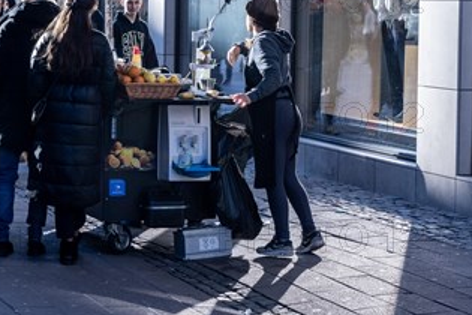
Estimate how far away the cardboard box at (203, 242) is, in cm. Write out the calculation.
Edge pixels: (174, 246), (233, 240)
Actual size ≈ 39.6 cm
Size in pixels = √((233 - 174)² + (246 - 240)²) = 59 px
Focal length ≈ 1310 px
Depth = focal length × actual size / size in pixels = 1310 × 39.6 / 59 = 879.3 cm
